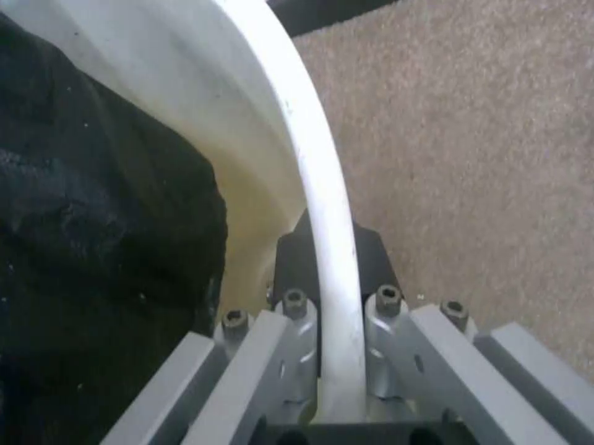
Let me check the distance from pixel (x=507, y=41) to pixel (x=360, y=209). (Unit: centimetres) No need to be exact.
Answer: 23 centimetres
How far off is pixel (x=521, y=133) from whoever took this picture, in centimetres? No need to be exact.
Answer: 32 centimetres
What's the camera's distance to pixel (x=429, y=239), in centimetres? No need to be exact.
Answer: 33 centimetres
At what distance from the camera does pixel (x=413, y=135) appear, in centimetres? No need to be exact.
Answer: 35 centimetres
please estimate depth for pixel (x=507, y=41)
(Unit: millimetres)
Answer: 347 millimetres
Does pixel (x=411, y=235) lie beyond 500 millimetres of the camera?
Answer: no
